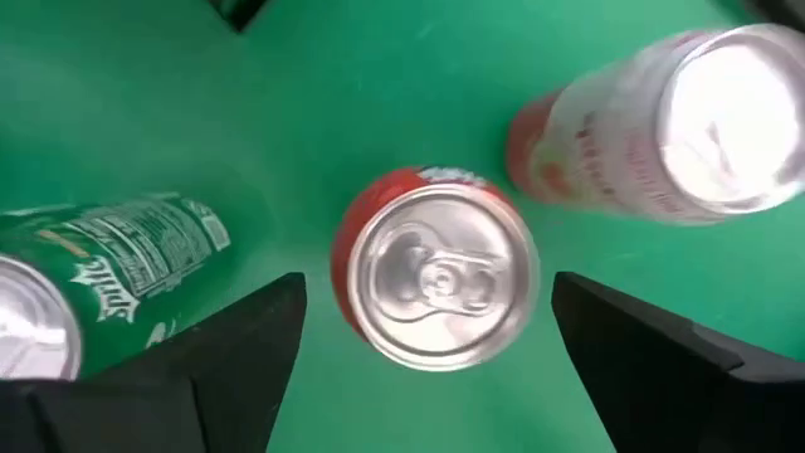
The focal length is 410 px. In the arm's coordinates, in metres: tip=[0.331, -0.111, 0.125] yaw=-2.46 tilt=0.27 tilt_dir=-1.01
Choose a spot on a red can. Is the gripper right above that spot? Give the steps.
Red can: at (434, 268)
Spot straight below the gripper: (438, 287)
Gap right in the picture ≈ -0.002 m
Gap up in the picture ≈ 0.005 m
Picture right, in the arm's axes = (cos(yaw), sin(yaw)) = (cos(-2.46), sin(-2.46)) = (-0.777, -0.630)
Picture up, in the arm's axes = (-sin(yaw), cos(yaw)) = (0.630, -0.777)
Move = gap right * picture right + gap up * picture up = -0.002 * (-0.777, -0.630) + 0.005 * (0.630, -0.777) = (0.005, -0.003) m
New position = tip + move = (0.331, -0.111) + (0.005, -0.003) = (0.336, -0.114) m
Length of the move = sqrt(0.005^2 + (-0.003)^2) = 0.006 m
Lined up (within 0.02 m)? 0.006 < 0.02, so yes
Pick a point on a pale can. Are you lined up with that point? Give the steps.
Pale can: at (667, 132)
Spot straight below the gripper: (438, 287)
Gap right in the picture ≈ 0.067 m
Gap up in the picture ≈ 0.045 m
Picture right, in the arm's axes = (cos(yaw), sin(yaw)) = (cos(-2.46), sin(-2.46)) = (-0.777, -0.630)
Picture up, in the arm's axes = (-sin(yaw), cos(yaw)) = (0.630, -0.777)
Move = gap right * picture right + gap up * picture up = 0.067 * (-0.777, -0.630) + 0.045 * (0.630, -0.777) = (-0.024, -0.077) m
New position = tip + move = (0.331, -0.111) + (-0.024, -0.077) = (0.307, -0.188) m
Length of the move = sqrt((-0.024)^2 + (-0.077)^2) = 0.081 m
Lined up (within 0.02 m)? 0.081 >= 0.02, so no
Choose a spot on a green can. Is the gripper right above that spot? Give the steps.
Green can: at (106, 264)
Spot straight below the gripper: (438, 287)
Gap right in the picture ≈ -0.097 m
Gap up in the picture ≈ 0.006 m
Picture right, in the arm's axes = (cos(yaw), sin(yaw)) = (cos(-2.46), sin(-2.46)) = (-0.777, -0.630)
Picture up, in the arm's axes = (-sin(yaw), cos(yaw)) = (0.630, -0.777)
Move = gap right * picture right + gap up * picture up = -0.097 * (-0.777, -0.630) + 0.006 * (0.630, -0.777) = (0.079, 0.056) m
New position = tip + move = (0.331, -0.111) + (0.079, 0.056) = (0.410, -0.055) m
Length of the move = sqrt(0.079^2 + 0.056^2) = 0.097 m
Lined up (within 0.02 m)? 0.097 >= 0.02, so no
